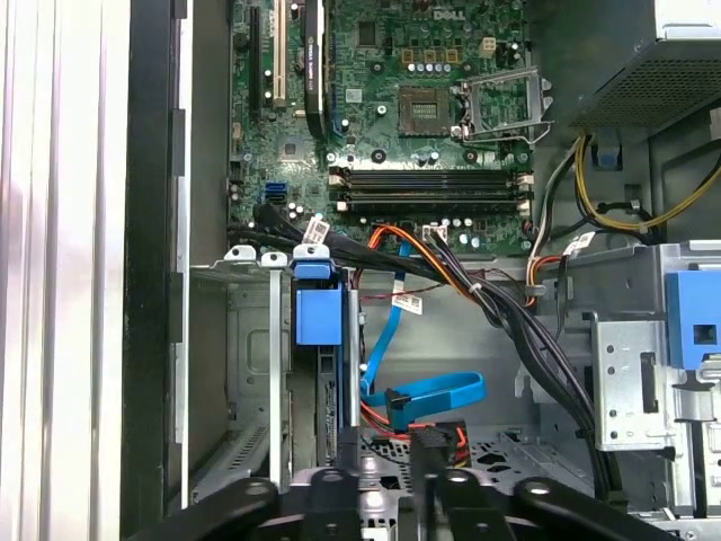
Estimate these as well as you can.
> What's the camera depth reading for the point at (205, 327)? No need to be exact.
~301 mm
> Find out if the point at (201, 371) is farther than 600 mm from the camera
No
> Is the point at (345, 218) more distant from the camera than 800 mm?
No
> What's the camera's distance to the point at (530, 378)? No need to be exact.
~314 mm
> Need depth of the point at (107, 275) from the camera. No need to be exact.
~368 mm
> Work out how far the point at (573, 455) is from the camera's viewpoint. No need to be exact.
~304 mm
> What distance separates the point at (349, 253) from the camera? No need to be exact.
~291 mm
